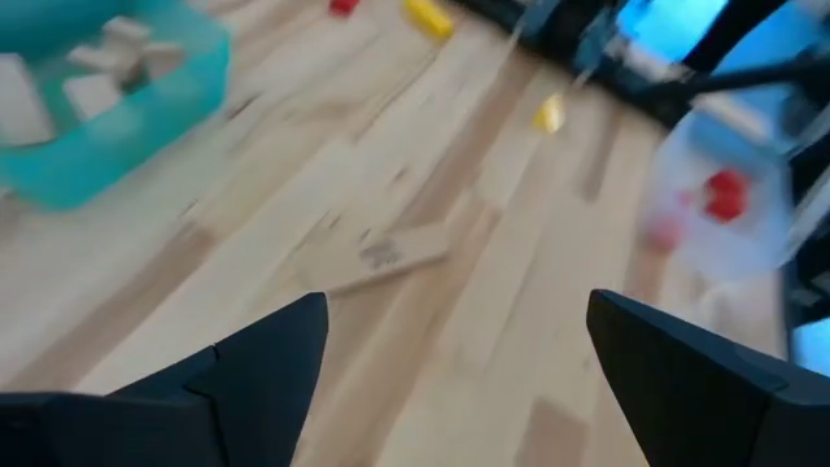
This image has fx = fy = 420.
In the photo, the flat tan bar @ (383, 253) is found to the left of the gripper.
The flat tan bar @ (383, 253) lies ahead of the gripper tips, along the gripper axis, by 21.3 centimeters.
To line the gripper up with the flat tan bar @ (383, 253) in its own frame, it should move 3.9 centimeters to the left and 7.0 centimeters down.
